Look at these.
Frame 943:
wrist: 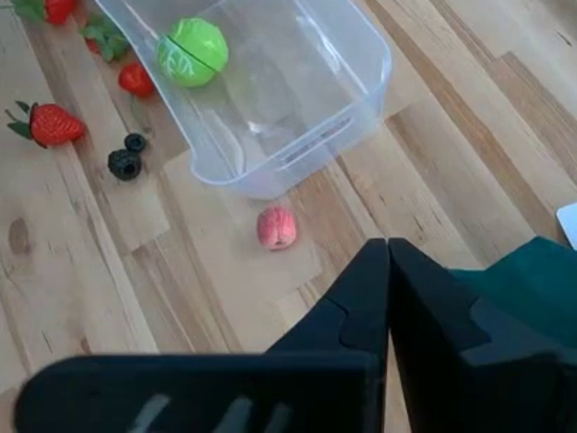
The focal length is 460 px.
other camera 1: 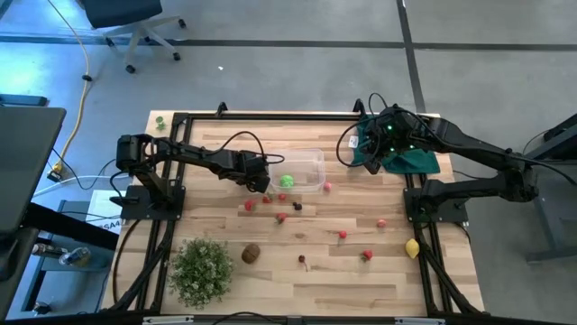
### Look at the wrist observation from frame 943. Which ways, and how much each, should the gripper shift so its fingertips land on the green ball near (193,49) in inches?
5.0 in to the left, 1.0 in up, 10.7 in forward

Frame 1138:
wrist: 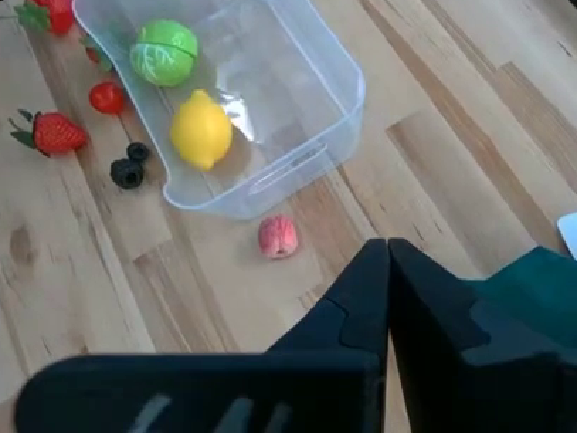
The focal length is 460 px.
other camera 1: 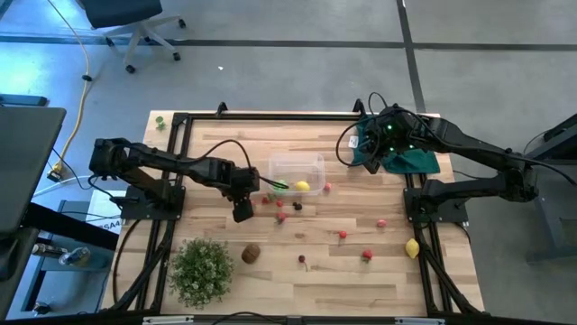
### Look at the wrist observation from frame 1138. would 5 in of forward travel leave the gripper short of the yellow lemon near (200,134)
Yes

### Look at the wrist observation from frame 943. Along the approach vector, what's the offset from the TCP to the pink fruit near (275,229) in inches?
7.8 in

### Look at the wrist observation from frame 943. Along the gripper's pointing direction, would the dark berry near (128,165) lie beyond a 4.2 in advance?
Yes

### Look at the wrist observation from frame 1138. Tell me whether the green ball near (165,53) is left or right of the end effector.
Left

